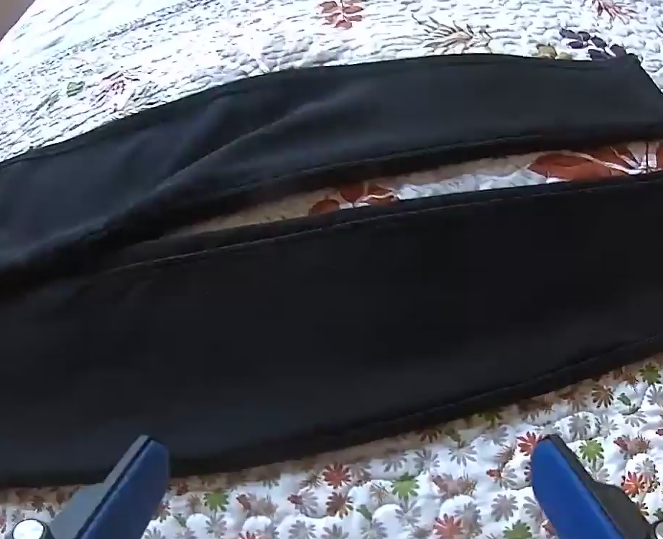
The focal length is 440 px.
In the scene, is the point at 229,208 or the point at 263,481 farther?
the point at 229,208

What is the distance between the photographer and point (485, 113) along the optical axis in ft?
0.962

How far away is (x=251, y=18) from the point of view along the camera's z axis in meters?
0.488

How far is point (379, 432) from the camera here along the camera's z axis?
0.209 meters

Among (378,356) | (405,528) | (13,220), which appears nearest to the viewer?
(405,528)

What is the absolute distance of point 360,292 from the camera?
24.5cm

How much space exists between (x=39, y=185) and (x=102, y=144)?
7.6 cm

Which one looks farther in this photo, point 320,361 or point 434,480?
point 320,361

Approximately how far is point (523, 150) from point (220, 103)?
0.243 meters

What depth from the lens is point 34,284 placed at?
29.0 centimetres

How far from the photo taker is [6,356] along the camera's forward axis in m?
0.265

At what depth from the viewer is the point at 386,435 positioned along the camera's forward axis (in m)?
0.209

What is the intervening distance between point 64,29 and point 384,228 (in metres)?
0.903

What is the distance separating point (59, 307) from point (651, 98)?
48.5cm

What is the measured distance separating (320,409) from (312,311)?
55mm

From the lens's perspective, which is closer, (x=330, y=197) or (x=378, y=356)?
(x=378, y=356)

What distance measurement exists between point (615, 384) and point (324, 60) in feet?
1.144

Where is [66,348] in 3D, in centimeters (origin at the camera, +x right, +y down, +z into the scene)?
(-18.2, 4.9, 26.0)

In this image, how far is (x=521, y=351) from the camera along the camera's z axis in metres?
0.214

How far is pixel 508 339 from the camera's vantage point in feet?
0.717

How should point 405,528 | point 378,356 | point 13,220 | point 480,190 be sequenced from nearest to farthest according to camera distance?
point 405,528, point 378,356, point 480,190, point 13,220

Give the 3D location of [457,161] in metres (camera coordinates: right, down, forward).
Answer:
(0.083, -0.074, 0.282)

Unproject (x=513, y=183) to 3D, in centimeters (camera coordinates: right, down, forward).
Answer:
(11.6, -5.8, 26.6)
